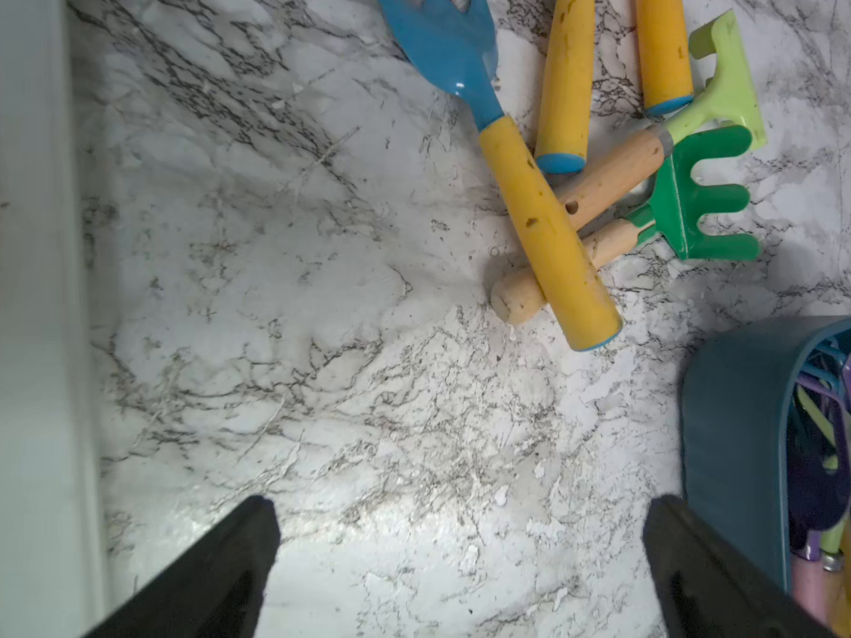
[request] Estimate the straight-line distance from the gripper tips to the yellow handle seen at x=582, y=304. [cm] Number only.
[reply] 10.1
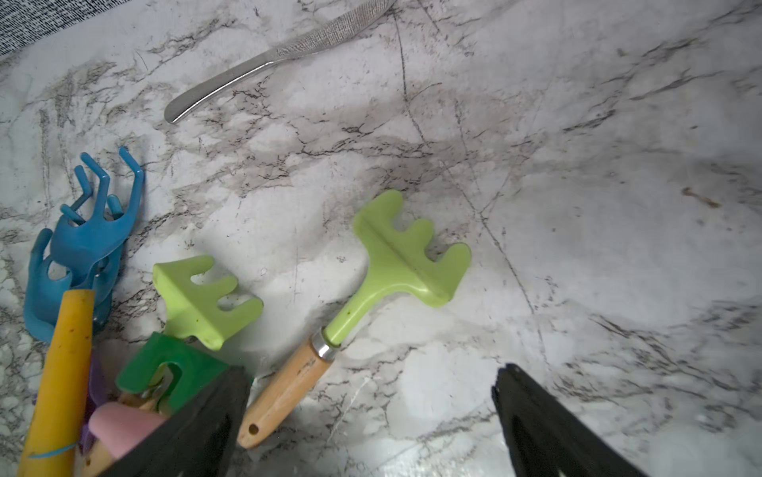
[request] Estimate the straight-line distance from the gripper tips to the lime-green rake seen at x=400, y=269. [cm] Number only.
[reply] 7.2
